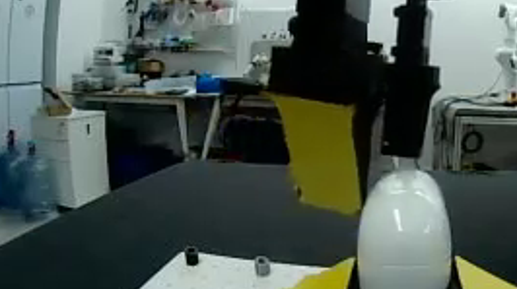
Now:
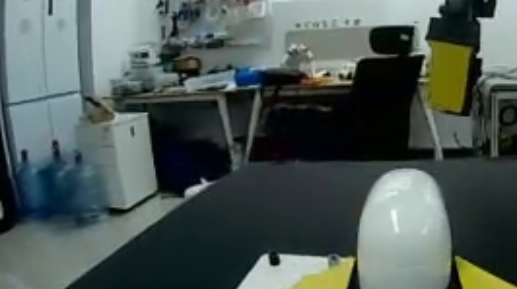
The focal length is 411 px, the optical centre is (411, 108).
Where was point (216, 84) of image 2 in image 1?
[177, 88]
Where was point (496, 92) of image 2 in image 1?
[460, 116]
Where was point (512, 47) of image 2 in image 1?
[479, 73]
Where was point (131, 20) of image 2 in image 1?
[99, 16]
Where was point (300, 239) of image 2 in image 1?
[230, 236]
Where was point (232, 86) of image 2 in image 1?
[192, 91]
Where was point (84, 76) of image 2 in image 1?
[47, 67]
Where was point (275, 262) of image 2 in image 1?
[193, 257]
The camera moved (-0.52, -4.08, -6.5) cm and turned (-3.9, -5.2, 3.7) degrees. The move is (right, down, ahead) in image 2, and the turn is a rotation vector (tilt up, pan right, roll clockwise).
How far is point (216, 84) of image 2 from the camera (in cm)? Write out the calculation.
In image 1: (177, 88)
Lens distortion: too large to triangulate
Depth ≈ 270.2 cm
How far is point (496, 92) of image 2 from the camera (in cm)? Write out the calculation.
In image 1: (460, 116)
Lens distortion: small
Without the rotation = (460, 116) rotated by (3.9, 5.2, -3.7) degrees = (498, 83)
Disparity in y = 83 − 92 = -9 px, too small to triangulate
Depth ≈ 228.0 cm
